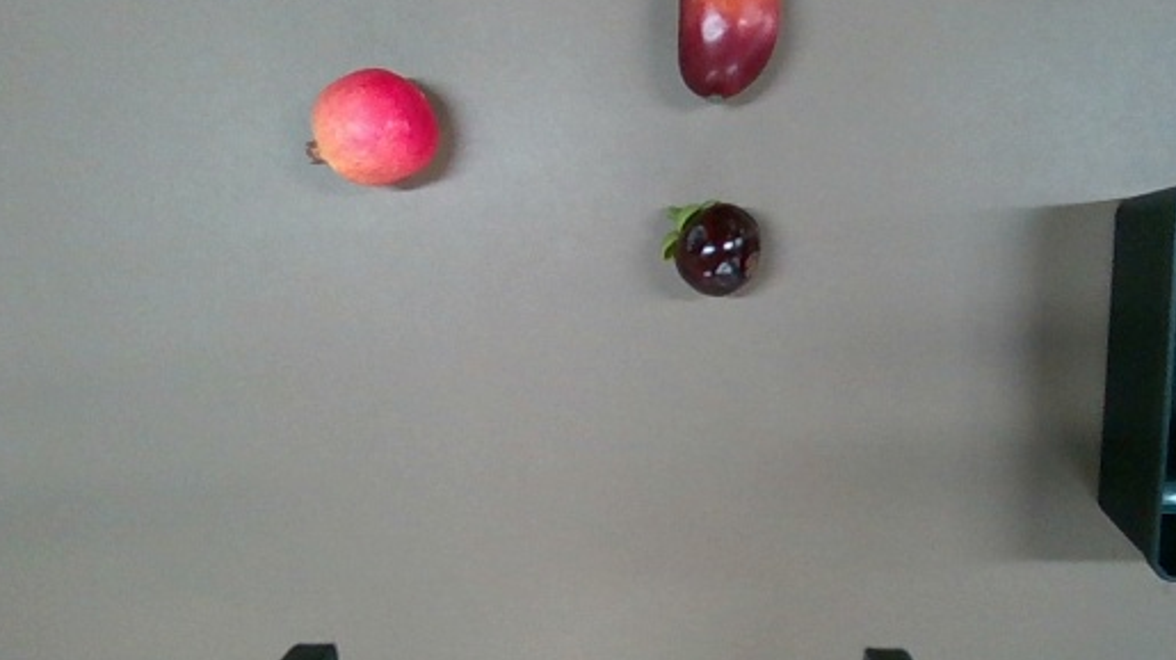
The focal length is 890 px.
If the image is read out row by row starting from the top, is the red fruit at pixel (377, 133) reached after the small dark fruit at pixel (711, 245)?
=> no
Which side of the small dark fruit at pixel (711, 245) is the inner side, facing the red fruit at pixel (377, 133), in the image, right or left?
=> left
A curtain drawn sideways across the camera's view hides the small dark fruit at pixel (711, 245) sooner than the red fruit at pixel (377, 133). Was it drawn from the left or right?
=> right
